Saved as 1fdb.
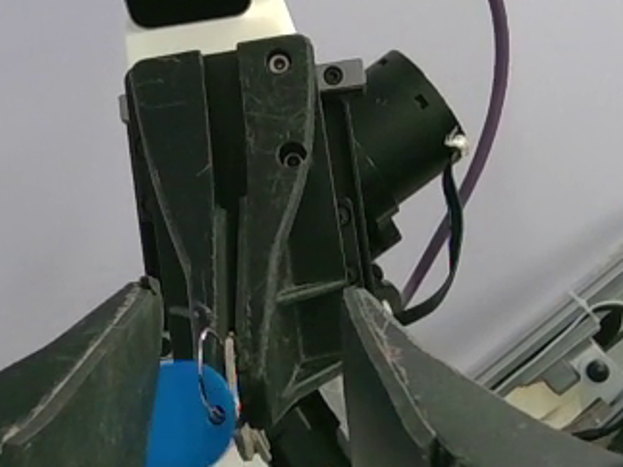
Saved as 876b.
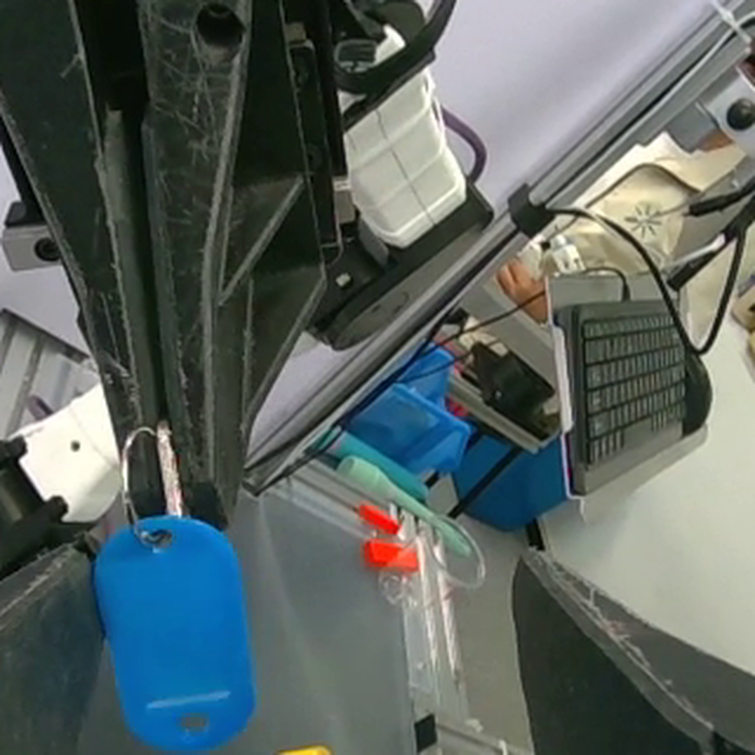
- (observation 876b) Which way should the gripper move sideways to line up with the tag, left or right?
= left
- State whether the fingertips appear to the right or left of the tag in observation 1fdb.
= right
